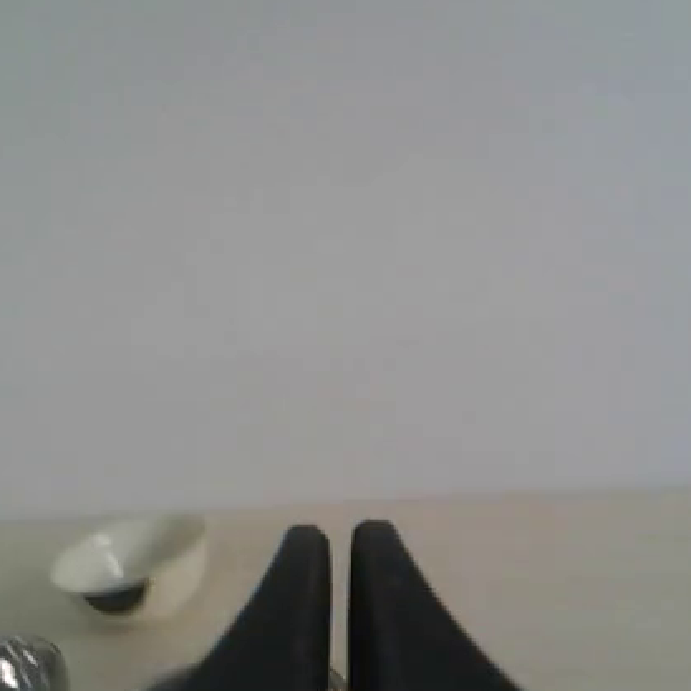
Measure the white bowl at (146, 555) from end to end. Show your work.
True size ≈ 11.7 cm
Edges: (51, 577), (205, 565)
Apparent size = √((205 - 51)² + (577 - 565)²) = 154 px
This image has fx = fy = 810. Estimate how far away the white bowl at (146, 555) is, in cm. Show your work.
Depth = focal length · true size / apparent size = 810 · 11.7 / 154 = 61.5 cm
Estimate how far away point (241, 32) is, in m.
0.62
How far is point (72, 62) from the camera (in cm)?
66.9
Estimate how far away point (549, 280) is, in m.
0.63
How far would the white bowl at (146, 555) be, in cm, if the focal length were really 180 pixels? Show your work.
Depth = focal length · true size / apparent size = 180 · 11.7 / 154 = 13.7 cm
